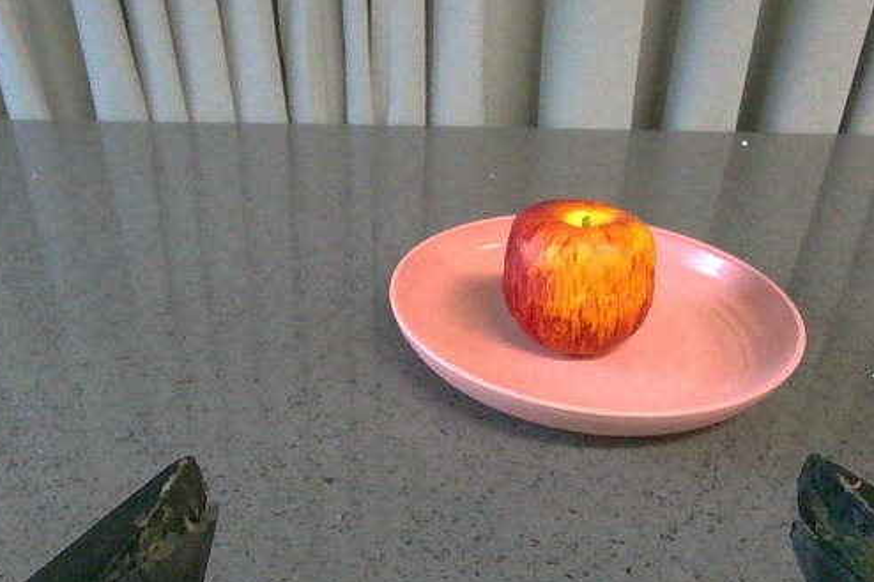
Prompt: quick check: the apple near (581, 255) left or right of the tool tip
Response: right

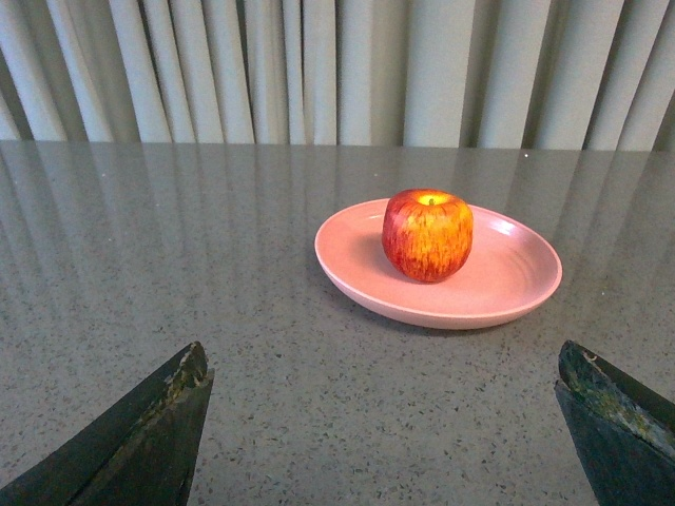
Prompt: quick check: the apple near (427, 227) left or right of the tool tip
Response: right

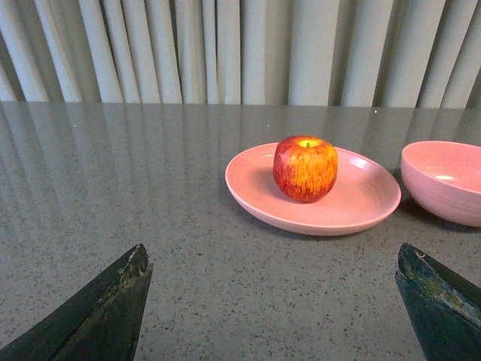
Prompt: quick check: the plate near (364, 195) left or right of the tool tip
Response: right

